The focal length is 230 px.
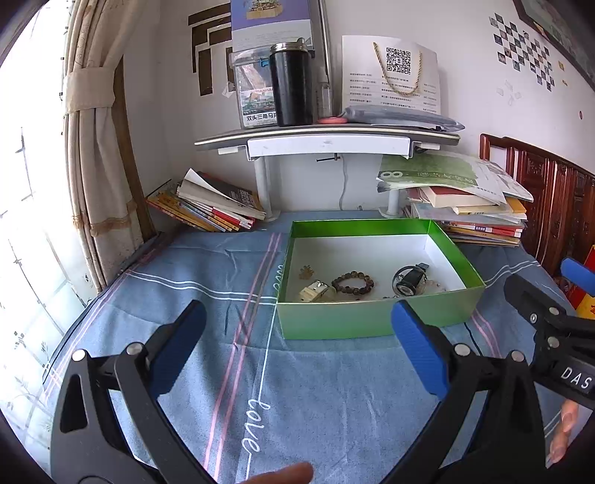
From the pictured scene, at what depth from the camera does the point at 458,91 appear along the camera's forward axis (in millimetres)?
439

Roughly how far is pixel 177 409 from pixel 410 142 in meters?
0.48

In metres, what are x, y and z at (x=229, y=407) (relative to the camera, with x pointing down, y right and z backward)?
(0.190, -0.075, -0.194)

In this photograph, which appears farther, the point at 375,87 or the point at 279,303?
the point at 375,87

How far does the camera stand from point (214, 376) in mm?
229

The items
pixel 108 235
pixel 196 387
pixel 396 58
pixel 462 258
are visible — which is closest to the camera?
pixel 196 387

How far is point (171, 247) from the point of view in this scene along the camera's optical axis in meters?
0.51

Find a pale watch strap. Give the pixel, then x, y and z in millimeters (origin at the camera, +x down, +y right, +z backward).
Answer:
(316, 290), at (67, 24, -274)

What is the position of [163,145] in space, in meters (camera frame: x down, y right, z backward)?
(-0.278, -0.407, -0.570)

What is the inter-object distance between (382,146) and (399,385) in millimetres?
316

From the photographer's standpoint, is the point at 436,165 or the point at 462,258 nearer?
the point at 462,258

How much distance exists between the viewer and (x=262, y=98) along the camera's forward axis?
1.293ft

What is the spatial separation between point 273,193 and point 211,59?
45.1cm

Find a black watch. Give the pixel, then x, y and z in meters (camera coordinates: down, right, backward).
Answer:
(409, 279), at (0.064, 0.167, -0.308)

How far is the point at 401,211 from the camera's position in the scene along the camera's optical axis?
58.0cm

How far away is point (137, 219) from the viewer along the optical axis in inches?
18.08

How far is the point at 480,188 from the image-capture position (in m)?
0.30

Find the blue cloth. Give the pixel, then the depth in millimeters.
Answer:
[179,261], 455 millimeters

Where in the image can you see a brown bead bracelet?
[352,284]

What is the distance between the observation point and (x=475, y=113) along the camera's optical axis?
45.9 cm

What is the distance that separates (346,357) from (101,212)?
53.0 centimetres
